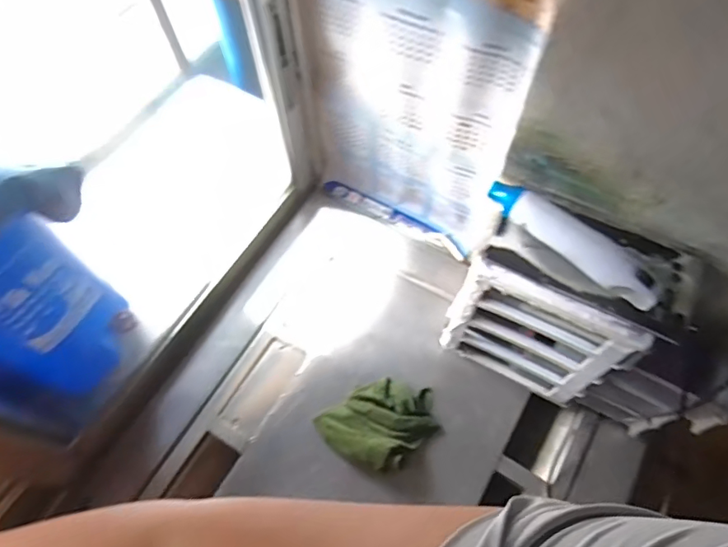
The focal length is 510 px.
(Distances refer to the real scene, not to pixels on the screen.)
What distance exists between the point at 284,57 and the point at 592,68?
0.41 metres

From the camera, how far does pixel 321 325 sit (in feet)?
2.79

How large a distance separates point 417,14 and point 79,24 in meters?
1.41

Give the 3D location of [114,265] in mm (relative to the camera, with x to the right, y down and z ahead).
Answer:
(-416, -13, 846)

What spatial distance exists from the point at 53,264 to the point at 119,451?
31.3 cm

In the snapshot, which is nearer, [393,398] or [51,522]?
[51,522]

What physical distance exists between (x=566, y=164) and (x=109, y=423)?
28.49 inches

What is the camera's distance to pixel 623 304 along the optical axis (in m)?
0.58

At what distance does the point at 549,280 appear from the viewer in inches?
23.42

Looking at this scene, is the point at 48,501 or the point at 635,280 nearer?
the point at 635,280

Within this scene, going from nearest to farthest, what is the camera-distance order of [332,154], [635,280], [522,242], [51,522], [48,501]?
1. [51,522]
2. [635,280]
3. [522,242]
4. [48,501]
5. [332,154]

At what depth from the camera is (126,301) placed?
2.731ft

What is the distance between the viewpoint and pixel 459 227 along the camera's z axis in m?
0.87

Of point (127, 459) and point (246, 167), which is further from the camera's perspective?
point (246, 167)

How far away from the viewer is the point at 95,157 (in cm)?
87.2

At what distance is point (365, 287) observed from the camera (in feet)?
2.89

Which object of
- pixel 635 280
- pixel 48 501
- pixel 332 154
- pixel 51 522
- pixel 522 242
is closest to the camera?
pixel 51 522

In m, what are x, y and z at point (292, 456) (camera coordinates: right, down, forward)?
(-0.107, 0.277, 0.767)

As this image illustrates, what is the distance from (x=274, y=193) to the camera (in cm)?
93.4

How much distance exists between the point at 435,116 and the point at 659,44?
1.005 ft

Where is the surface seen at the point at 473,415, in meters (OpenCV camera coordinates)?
(0.167, 0.216, 0.773)

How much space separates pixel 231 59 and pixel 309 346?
0.64 m

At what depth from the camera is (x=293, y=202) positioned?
3.090 feet
